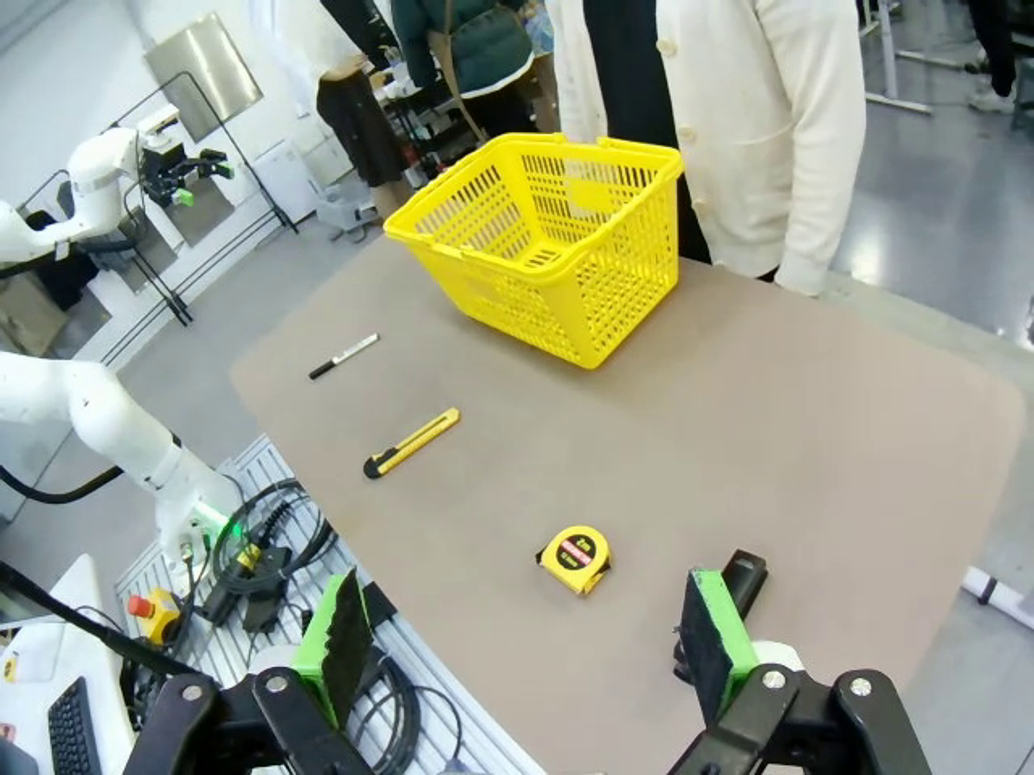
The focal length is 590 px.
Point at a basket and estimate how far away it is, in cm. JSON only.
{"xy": [546, 234], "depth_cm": 91.3}
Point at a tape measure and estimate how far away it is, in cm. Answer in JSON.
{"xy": [575, 556], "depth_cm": 53.5}
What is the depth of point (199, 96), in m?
3.430
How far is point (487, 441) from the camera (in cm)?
70.2
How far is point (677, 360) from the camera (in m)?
0.673
